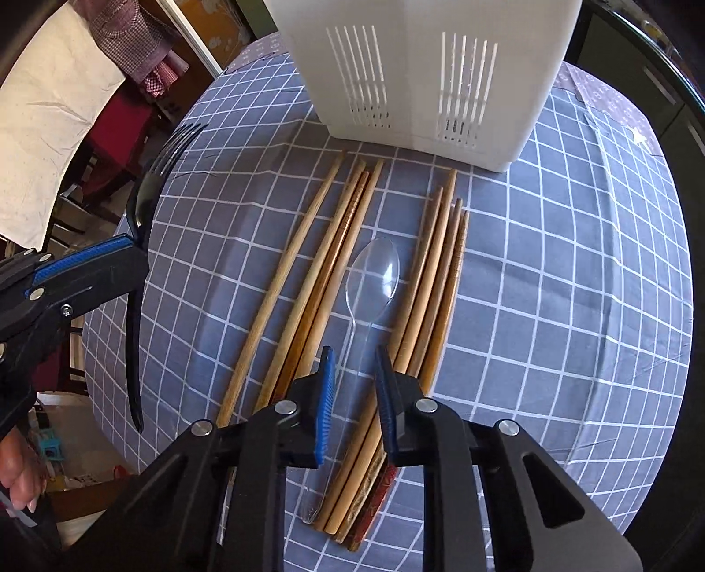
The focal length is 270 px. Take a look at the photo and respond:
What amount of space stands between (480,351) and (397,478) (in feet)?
0.28

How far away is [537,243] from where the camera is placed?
136 mm

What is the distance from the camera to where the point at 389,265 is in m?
0.15

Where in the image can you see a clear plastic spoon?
(372, 282)

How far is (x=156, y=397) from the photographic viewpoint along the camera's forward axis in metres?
0.17

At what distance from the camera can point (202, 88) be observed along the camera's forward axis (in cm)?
83.0

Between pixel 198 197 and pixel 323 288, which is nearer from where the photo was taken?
pixel 323 288

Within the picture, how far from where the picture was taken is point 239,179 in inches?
7.47

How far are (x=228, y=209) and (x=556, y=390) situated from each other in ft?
0.84

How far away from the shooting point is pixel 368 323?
0.484ft

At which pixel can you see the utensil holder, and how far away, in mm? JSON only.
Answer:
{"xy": [423, 71], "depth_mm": 94}

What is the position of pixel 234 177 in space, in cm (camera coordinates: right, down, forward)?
(-9.4, -9.1, 19.2)

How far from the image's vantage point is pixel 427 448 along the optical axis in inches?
2.57

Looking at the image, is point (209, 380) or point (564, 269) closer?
point (564, 269)

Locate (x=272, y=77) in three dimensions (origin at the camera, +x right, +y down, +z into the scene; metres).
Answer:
(-0.085, -0.233, 0.220)

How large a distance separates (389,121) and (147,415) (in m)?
0.29

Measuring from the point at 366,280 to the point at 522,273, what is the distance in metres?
0.09

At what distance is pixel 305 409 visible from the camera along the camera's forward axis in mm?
80
